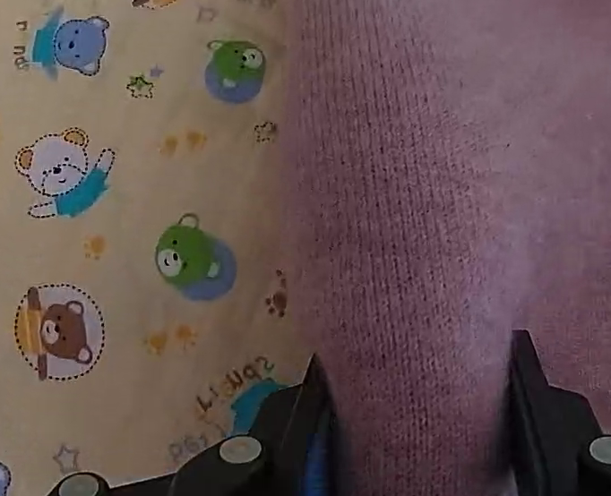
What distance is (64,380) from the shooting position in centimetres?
16.0

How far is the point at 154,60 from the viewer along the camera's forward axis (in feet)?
0.648

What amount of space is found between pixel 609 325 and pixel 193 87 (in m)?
0.162

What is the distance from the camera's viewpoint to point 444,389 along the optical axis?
97 millimetres

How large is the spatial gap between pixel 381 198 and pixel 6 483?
14.5 centimetres

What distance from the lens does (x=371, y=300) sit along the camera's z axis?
0.342ft

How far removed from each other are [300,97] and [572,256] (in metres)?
0.080

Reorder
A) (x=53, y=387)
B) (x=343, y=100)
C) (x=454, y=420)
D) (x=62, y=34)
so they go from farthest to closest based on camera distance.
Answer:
(x=62, y=34) > (x=53, y=387) > (x=343, y=100) > (x=454, y=420)

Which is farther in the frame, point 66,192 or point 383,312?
point 66,192

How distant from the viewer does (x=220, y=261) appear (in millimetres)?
181

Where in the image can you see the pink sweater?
[523,177]

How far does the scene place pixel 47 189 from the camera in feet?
0.580

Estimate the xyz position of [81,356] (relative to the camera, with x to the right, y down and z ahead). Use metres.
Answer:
(-0.072, 0.035, 0.163)

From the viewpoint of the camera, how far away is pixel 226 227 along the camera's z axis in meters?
0.185

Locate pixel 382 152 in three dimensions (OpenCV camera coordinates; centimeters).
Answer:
(1.6, -2.0, 11.4)

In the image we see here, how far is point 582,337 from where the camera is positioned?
12.4cm

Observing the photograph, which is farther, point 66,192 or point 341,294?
point 66,192

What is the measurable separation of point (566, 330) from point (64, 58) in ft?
0.641
